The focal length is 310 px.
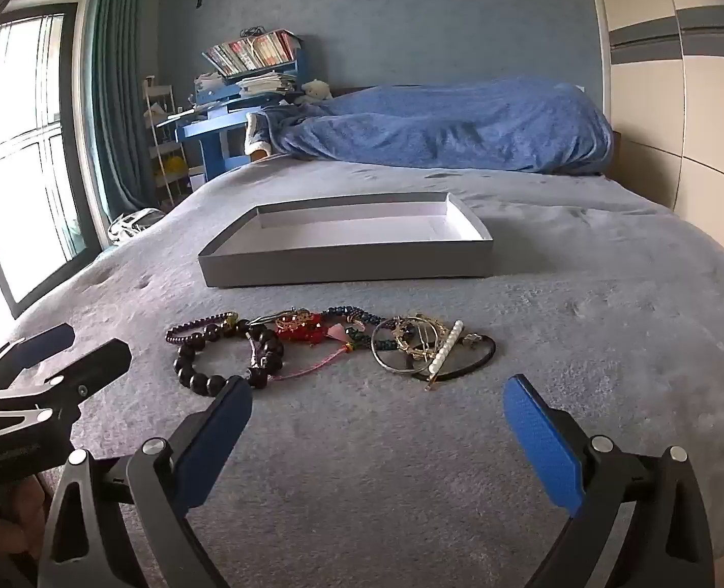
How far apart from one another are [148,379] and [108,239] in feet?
6.413

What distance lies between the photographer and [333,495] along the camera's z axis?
120 millimetres

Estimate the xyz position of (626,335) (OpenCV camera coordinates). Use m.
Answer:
(0.215, 0.034, 0.187)

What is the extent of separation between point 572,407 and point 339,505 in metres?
0.138

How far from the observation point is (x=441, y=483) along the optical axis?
0.121 metres

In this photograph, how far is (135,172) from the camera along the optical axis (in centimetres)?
160.5

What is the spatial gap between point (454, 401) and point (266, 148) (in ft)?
3.893

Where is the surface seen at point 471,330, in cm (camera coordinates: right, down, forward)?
(8.1, 2.7, 22.1)

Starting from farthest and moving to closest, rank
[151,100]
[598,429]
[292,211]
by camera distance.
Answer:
[151,100], [292,211], [598,429]

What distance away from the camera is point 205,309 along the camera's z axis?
27.4 cm

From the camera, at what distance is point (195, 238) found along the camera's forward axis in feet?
1.508

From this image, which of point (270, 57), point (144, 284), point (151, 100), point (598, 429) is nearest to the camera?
point (598, 429)

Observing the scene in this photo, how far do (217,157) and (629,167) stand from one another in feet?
8.346

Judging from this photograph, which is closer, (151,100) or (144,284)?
(144,284)

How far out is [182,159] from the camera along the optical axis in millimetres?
1939

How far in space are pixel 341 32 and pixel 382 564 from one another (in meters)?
2.151

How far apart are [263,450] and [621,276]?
0.381m

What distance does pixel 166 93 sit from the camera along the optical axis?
5.358 feet

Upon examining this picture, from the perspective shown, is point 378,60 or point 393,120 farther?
point 378,60

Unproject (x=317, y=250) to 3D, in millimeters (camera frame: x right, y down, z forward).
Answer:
(-40, -39, 277)

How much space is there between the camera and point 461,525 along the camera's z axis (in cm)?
10.1

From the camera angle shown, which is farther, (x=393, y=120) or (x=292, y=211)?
(x=393, y=120)

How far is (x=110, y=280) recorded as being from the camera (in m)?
0.349
